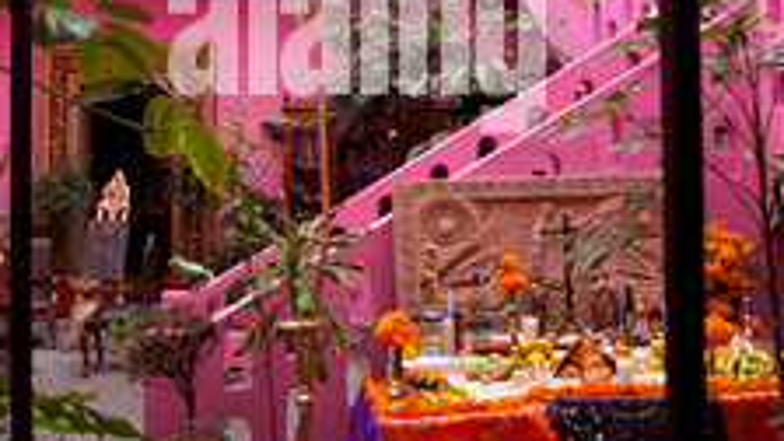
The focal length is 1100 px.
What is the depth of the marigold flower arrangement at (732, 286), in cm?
320.3
